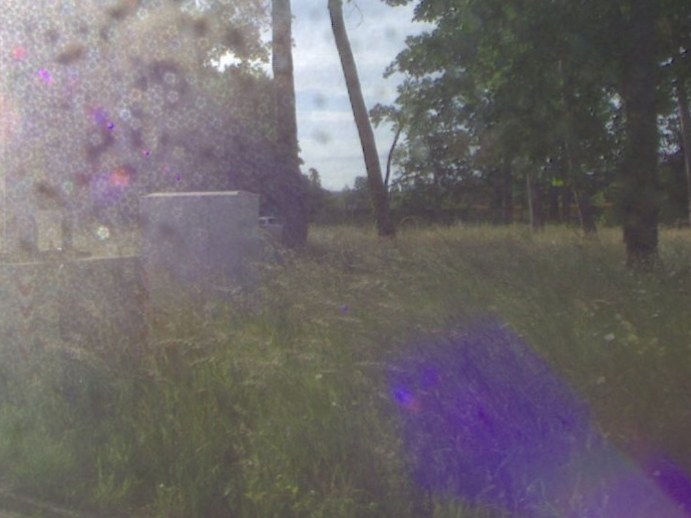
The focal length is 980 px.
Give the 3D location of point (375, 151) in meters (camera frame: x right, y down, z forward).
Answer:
(0.92, -3.40, 32.45)

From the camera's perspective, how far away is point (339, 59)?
3284 cm

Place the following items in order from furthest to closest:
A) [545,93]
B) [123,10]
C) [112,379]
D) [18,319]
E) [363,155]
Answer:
[363,155]
[545,93]
[123,10]
[18,319]
[112,379]

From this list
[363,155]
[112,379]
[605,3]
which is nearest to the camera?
[112,379]

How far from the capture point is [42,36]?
7.06 meters

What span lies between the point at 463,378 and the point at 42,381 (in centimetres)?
233

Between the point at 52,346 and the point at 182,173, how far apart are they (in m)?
8.12

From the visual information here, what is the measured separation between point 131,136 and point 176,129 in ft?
32.0

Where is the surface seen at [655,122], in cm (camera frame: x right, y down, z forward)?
(521, -225, 1726)

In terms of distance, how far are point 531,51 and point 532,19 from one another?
59 cm

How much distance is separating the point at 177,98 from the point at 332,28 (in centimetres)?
2236

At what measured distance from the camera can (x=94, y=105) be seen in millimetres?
22581

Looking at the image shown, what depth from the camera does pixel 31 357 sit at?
20.9ft

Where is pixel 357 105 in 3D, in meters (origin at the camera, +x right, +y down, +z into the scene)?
(0.33, -4.90, 32.53)

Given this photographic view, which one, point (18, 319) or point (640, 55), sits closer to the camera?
point (18, 319)

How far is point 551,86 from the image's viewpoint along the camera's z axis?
17.5 meters

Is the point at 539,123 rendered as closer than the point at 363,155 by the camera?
Yes

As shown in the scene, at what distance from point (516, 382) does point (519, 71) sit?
1313 cm

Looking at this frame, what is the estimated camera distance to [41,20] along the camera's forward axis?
6947mm

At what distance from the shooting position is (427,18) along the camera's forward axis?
22081mm

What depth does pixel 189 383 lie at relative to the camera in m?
5.63

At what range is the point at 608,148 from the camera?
63.9ft

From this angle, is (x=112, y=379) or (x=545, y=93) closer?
(x=112, y=379)
